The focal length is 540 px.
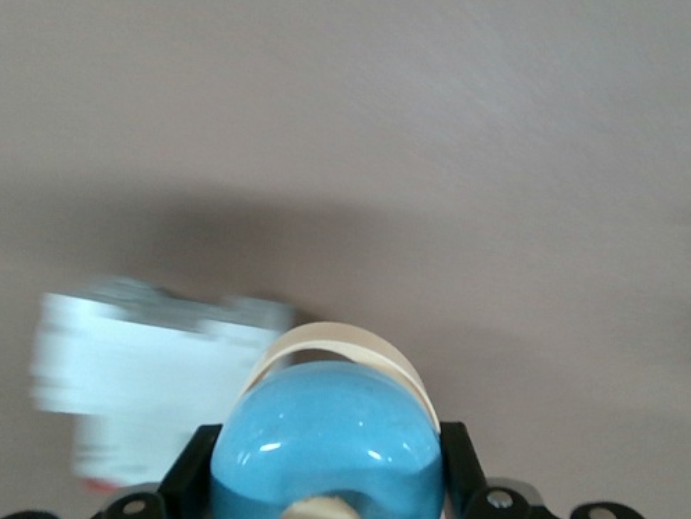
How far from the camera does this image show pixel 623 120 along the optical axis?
19.9cm

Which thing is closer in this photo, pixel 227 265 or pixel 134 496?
pixel 134 496

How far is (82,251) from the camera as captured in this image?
0.710 ft

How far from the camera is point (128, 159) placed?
209 mm

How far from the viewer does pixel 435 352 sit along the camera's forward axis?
8.61 inches

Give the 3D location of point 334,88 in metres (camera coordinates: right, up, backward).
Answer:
(-0.004, 0.064, -0.201)

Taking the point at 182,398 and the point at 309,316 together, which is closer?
the point at 182,398

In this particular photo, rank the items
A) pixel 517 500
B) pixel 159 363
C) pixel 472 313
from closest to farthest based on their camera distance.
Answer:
pixel 517 500 < pixel 159 363 < pixel 472 313

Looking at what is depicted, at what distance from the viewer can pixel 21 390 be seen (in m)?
0.229

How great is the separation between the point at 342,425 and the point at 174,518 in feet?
0.139

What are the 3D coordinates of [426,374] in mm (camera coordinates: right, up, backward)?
(33, -47, -221)

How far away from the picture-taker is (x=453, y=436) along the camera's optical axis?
143 mm

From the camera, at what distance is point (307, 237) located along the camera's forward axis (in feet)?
0.695

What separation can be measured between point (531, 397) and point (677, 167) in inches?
4.23

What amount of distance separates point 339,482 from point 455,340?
0.113 m

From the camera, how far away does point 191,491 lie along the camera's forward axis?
0.127 m

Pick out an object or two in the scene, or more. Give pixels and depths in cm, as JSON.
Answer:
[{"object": "blue bell", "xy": [328, 464], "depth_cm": 11.6}]

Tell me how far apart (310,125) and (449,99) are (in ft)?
0.175
